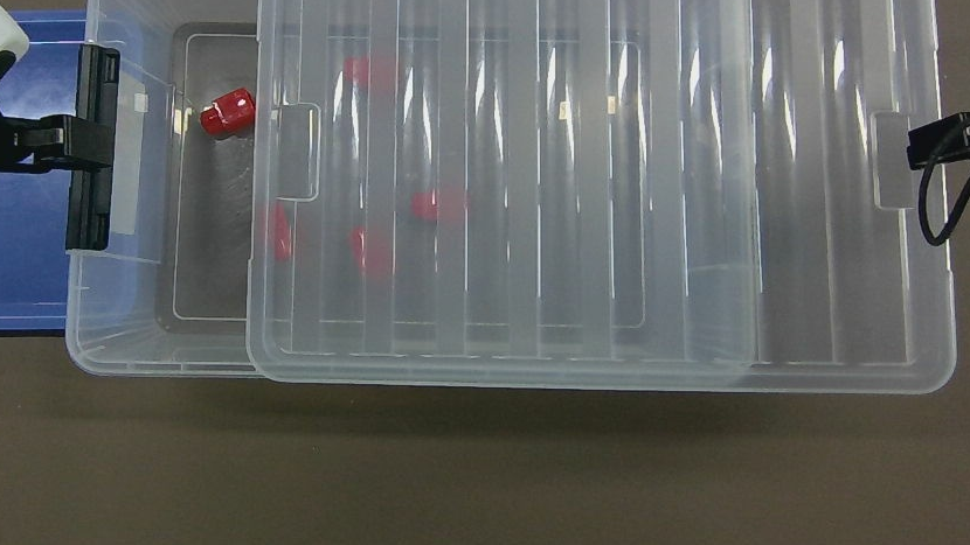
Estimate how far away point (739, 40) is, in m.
0.697
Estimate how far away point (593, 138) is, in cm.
68.3
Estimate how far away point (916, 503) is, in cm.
81.5
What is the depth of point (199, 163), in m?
0.856
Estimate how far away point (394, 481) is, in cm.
82.0
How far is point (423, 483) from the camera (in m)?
0.819
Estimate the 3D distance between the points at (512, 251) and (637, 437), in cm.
29.9
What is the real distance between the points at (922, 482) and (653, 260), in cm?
42.4
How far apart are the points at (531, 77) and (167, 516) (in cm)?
57.0
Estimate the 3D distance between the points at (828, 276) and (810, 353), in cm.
6.5
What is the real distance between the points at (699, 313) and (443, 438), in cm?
30.3
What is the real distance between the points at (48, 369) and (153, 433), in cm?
12.7
